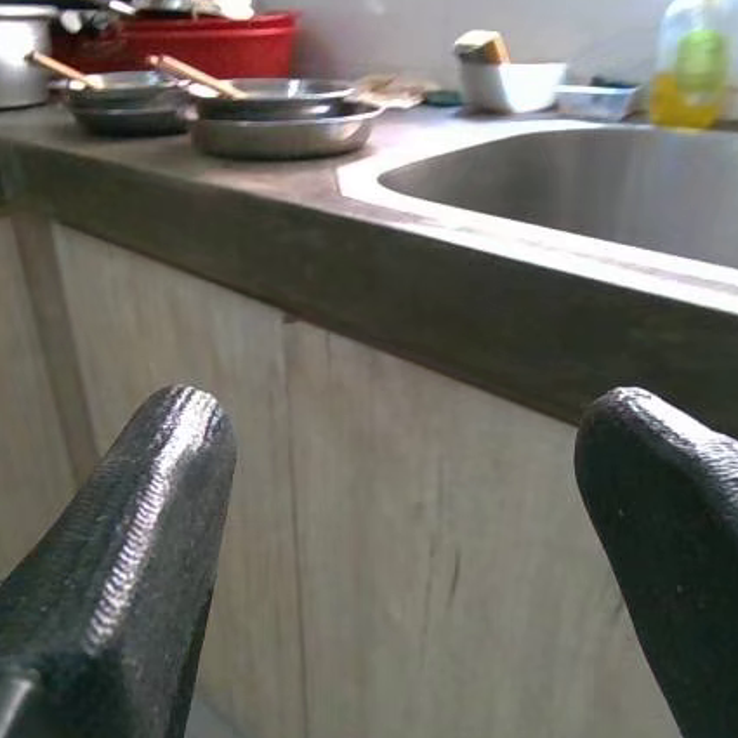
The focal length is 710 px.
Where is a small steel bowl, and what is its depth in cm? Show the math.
Location: (261, 101)
Opposite edges: (195, 99), (344, 99)
Size in pixels = 344 − 195 = 149 px
Real size ≈ 12.4 cm
Distance = focal length × real size / size in pixels = 710 × 12.4 / 149 = 59.1 cm
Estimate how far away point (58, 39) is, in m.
1.011
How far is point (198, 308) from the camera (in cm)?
61.2
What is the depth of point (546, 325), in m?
0.354
